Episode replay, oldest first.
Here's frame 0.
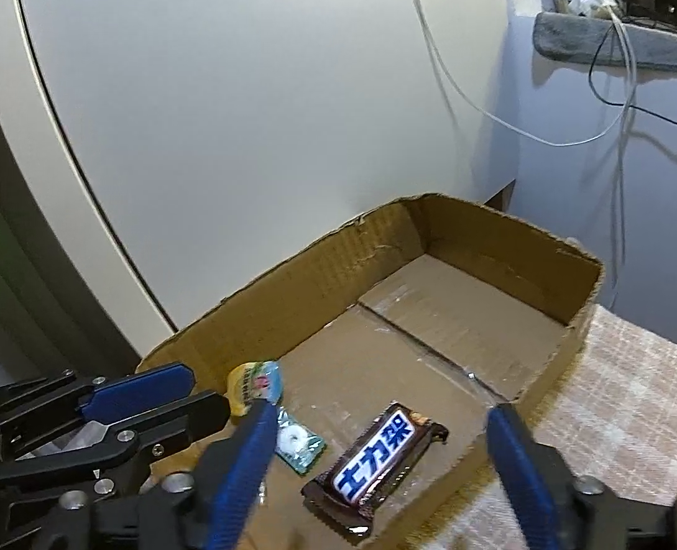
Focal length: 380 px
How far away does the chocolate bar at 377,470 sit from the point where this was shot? Looks like 16.7 centimeters.
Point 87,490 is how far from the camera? Close to 8.5 centimeters.
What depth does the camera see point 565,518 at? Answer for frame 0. The camera is 5.6 centimeters from point 565,518.
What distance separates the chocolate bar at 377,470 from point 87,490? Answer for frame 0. Close to 13.1 centimeters.
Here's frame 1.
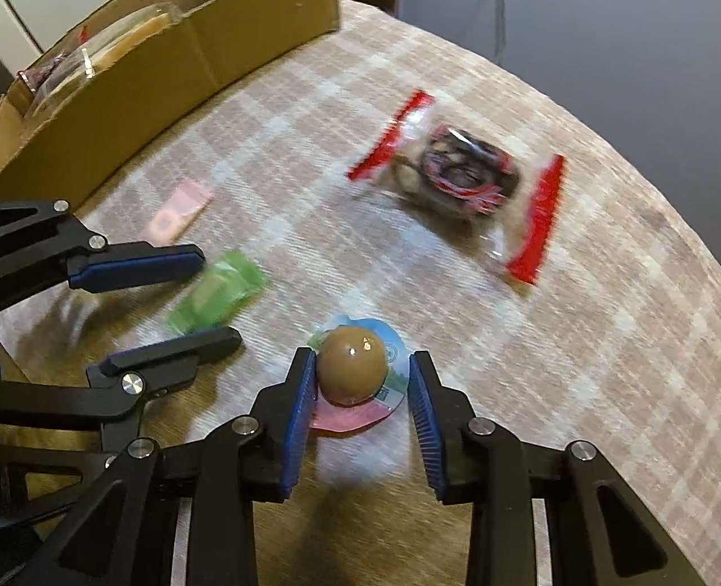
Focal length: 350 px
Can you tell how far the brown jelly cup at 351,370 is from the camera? Roughly 11.5 centimeters from the viewpoint.
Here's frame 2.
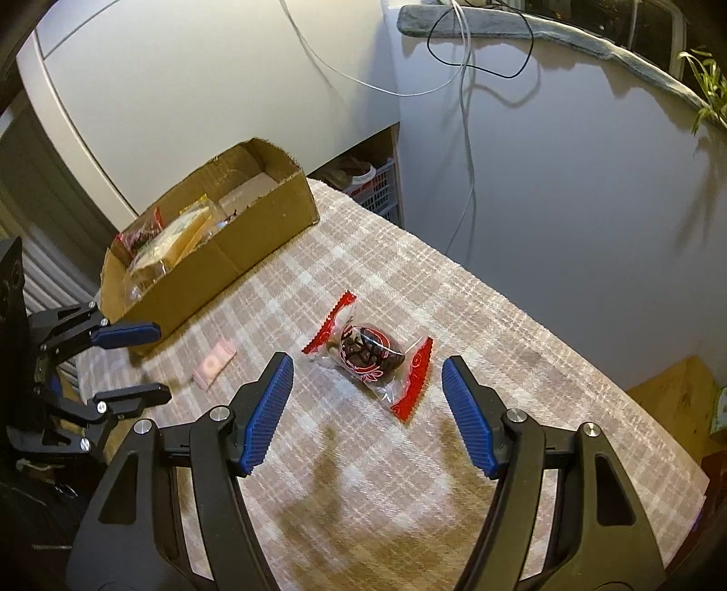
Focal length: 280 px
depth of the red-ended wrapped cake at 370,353 The red-ended wrapped cake at 370,353 sits about 16.9 centimeters away.
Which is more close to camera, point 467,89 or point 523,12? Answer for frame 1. Point 467,89 is closest.
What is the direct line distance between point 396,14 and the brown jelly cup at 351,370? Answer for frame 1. Somewhere around 79.7 centimeters.
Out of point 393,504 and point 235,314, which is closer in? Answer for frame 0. Point 393,504 is closest.
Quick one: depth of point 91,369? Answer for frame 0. It's about 39.9 centimeters away.
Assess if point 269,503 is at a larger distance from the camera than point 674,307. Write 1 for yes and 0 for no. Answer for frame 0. 0
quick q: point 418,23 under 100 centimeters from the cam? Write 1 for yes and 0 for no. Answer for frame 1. 1
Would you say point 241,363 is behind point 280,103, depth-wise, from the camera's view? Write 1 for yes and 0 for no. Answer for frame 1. 0
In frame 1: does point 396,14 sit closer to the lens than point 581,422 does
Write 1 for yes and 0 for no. 0
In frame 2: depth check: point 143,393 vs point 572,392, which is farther The farther one is point 572,392.
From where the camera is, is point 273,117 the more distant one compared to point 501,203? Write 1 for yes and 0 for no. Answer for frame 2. 0
